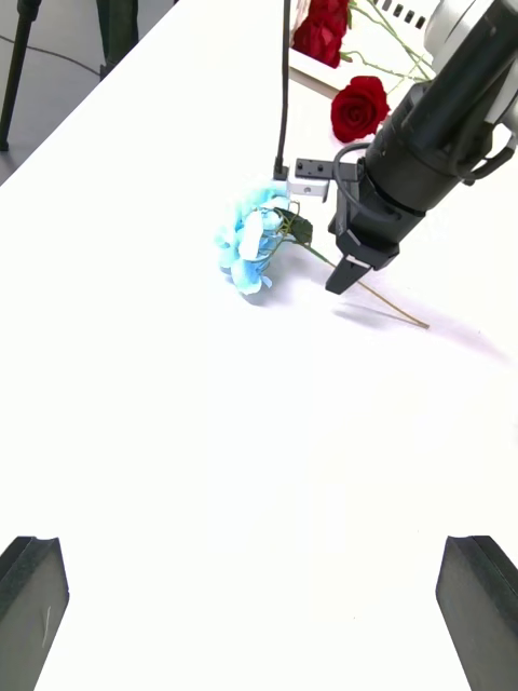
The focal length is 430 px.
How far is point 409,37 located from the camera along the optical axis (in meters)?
0.85

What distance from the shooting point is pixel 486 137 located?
13.41 inches

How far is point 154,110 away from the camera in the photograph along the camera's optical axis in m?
0.60

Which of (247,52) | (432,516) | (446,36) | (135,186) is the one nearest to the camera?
(446,36)

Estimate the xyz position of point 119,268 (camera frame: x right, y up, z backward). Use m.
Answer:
(-0.153, 0.087, -0.472)

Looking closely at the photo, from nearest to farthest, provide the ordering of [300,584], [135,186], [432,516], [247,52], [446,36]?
1. [446,36]
2. [300,584]
3. [432,516]
4. [135,186]
5. [247,52]

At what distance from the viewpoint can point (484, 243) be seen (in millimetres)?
689

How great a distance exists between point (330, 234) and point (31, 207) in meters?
0.38

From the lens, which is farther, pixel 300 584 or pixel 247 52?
pixel 247 52

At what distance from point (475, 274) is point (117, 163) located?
0.54 m

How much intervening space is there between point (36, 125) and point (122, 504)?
1.65m

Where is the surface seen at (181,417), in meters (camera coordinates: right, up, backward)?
(-0.074, -0.071, -0.419)

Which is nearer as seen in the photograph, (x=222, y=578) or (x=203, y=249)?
(x=222, y=578)

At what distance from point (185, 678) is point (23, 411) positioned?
0.26m

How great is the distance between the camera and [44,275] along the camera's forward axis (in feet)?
1.45

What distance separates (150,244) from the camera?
49.9 cm

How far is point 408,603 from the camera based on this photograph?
40.4 centimetres

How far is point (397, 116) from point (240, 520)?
0.39 meters

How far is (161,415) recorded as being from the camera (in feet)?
1.36

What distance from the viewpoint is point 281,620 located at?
1.200 ft

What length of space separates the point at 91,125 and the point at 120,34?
0.46 m

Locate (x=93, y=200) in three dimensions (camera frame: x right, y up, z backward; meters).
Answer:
(-0.194, 0.174, -0.502)

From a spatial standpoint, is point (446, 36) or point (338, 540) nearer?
point (446, 36)
